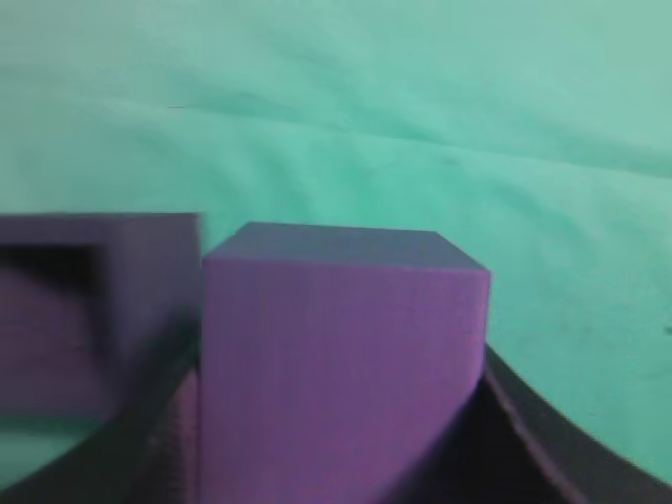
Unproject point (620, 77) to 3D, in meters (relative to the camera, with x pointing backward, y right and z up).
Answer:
(-0.236, 0.128, 0.071)

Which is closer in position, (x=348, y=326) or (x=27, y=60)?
(x=348, y=326)

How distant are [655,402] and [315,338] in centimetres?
22.6

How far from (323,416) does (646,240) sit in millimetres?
207

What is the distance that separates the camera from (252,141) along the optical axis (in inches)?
10.28

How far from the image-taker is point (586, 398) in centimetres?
25.1

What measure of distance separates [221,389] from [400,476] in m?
0.038

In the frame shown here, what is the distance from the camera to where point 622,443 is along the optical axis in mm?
250

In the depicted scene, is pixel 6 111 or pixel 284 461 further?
pixel 6 111

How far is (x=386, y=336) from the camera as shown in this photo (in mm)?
95

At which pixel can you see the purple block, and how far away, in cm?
[342, 368], 9.5 cm

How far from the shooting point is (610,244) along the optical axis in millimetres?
243

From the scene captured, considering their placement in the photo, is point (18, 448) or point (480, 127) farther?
point (18, 448)

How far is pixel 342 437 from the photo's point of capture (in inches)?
3.83

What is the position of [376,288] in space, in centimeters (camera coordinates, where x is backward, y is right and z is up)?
(-9.4, 0.7, -1.0)

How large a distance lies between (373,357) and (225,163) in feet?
0.623

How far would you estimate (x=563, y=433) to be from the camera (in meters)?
0.080

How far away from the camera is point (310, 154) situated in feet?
0.846
